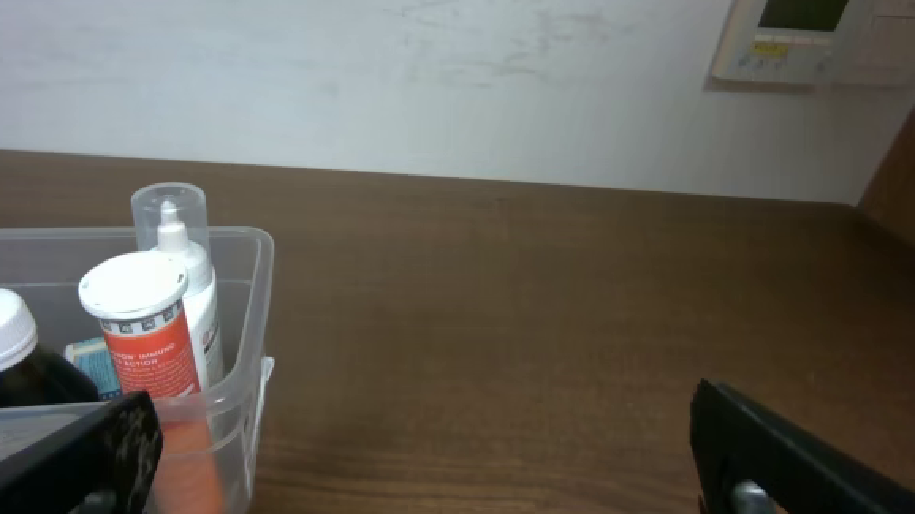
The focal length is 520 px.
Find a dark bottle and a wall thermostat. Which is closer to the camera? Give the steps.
Dark bottle: pixel (13, 374), depth ≈ 19.7 cm
Wall thermostat: pixel (800, 16), depth ≈ 51.0 cm
Depths: 19.7 < 51.0
Closer to the camera: dark bottle
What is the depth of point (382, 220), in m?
0.519
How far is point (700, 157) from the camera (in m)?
0.600
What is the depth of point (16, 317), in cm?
19.6
